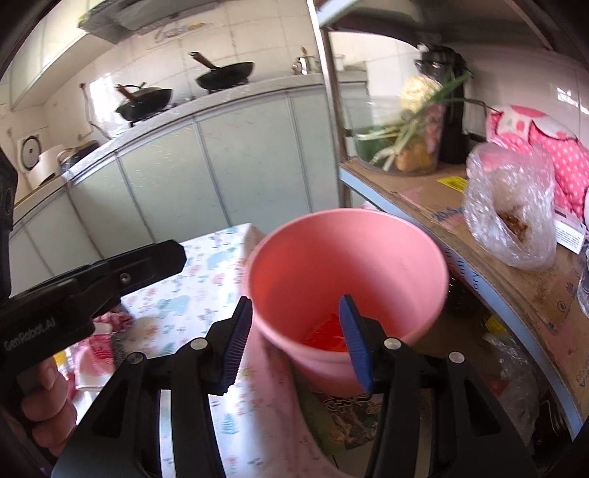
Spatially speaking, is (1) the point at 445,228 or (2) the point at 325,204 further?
(2) the point at 325,204

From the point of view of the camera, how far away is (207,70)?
103.3 cm

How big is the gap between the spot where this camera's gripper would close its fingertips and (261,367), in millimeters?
116

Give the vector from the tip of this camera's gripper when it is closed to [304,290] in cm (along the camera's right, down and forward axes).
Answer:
(1.4, 3.8, 21.6)

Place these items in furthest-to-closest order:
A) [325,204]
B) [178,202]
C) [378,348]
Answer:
[325,204]
[178,202]
[378,348]

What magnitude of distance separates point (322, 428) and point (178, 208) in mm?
982

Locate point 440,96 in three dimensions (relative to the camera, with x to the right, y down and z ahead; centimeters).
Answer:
(26.2, -26.4, 28.2)

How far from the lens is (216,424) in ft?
0.478

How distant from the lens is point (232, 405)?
158 millimetres

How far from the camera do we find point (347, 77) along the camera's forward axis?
78.7 centimetres

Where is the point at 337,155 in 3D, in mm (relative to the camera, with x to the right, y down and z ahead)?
(101, -212, 517)

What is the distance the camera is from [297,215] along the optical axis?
3.646ft

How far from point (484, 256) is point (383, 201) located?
0.213m

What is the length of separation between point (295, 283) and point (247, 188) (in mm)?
742

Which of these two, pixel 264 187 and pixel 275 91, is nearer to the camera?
pixel 275 91

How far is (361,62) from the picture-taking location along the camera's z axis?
30.31 inches

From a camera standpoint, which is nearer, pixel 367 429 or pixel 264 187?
pixel 367 429

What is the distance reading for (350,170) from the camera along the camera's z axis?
1.546ft

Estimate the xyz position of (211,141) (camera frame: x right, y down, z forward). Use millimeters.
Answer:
(-342, -415, 821)

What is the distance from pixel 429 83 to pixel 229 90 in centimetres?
73.1

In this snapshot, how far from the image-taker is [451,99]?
283 mm

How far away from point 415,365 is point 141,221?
3.766 ft

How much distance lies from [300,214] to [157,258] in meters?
1.025

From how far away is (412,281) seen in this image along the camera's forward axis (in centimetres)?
28.2

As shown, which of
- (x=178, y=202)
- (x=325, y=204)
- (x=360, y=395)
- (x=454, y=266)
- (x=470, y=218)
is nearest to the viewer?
(x=470, y=218)

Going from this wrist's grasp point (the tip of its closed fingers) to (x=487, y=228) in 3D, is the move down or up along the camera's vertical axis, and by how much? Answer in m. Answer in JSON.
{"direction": "up", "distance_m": 0.051}

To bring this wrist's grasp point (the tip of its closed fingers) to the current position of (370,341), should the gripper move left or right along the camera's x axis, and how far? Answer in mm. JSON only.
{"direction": "right", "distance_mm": 29}
